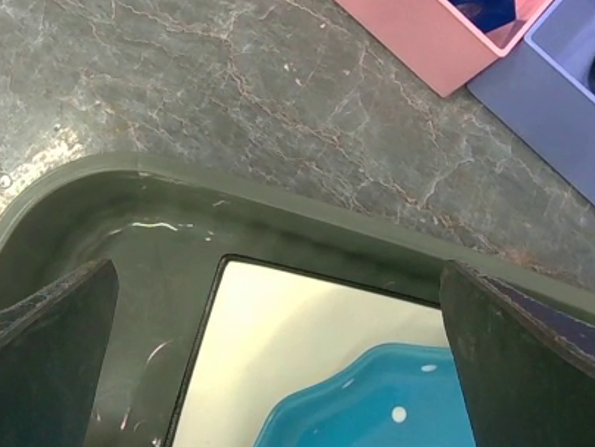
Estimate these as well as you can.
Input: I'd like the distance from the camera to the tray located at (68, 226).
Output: It's roughly 27.5 cm from the lens.
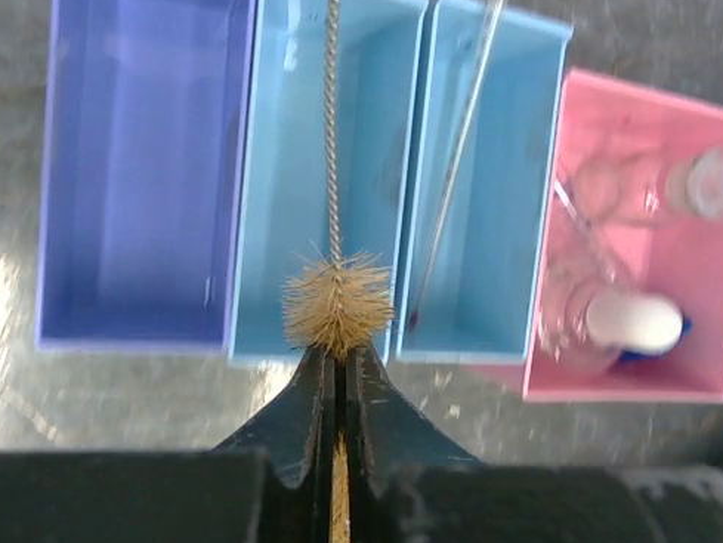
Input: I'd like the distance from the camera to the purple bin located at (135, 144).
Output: It's roughly 28.6 cm from the lens.
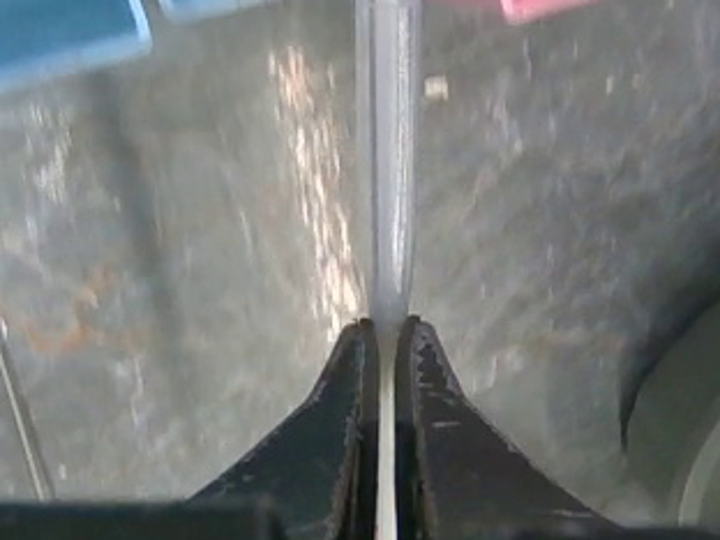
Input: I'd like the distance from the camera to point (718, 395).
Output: It's roughly 29.2 cm from the lens.
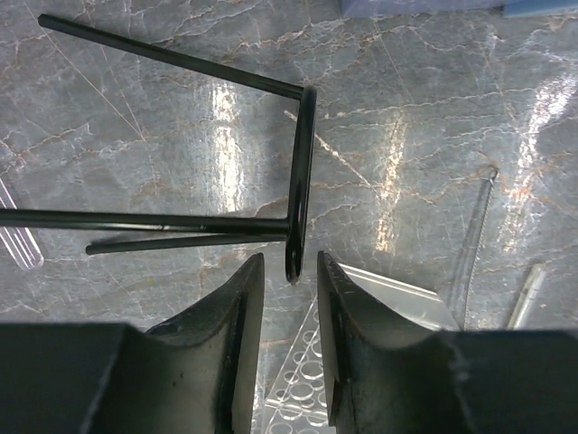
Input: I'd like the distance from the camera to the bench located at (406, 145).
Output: It's roughly 18.4 cm from the lens.
